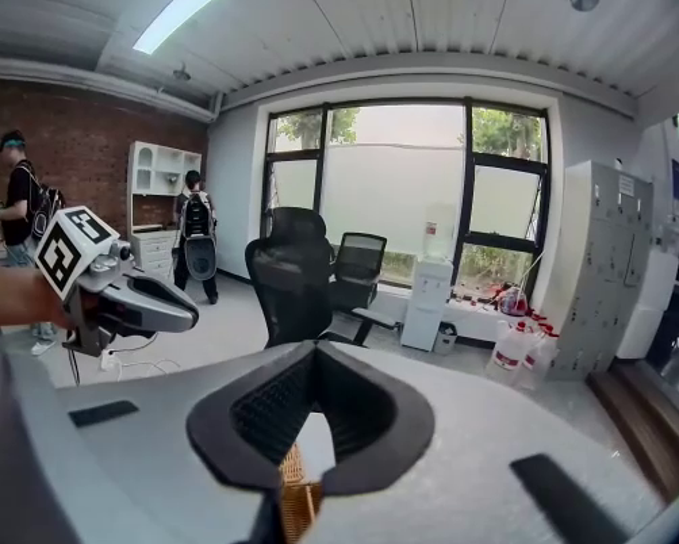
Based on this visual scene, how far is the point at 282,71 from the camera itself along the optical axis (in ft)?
5.788

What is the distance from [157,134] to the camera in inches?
71.21

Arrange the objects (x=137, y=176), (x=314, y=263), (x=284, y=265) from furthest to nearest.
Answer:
(x=137, y=176) → (x=314, y=263) → (x=284, y=265)

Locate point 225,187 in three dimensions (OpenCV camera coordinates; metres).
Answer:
(-1.763, -1.280, 2.676)

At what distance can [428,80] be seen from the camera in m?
1.478

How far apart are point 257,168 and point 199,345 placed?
2.395 m

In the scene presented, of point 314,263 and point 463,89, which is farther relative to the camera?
point 463,89

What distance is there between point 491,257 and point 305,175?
8.318 feet

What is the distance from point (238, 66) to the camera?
1566 mm

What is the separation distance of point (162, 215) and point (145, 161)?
33.40 inches

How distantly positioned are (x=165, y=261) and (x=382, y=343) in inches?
106.79

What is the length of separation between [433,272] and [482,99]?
203.9cm

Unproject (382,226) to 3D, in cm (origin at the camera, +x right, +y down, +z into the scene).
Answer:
(51.7, -53.4, 239.3)

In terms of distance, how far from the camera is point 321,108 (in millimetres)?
2190

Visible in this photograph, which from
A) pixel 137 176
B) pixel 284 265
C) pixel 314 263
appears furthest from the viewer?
pixel 137 176

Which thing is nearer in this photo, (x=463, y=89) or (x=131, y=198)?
(x=463, y=89)

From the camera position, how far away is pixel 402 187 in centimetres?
219.8

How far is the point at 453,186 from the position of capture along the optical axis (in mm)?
2002

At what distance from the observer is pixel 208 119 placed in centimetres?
228.0

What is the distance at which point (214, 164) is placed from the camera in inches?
104.40

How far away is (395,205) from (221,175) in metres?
2.656

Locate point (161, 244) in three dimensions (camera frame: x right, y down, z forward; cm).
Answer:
(-216.5, -27.3, 194.6)

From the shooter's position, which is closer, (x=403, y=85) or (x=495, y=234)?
(x=403, y=85)
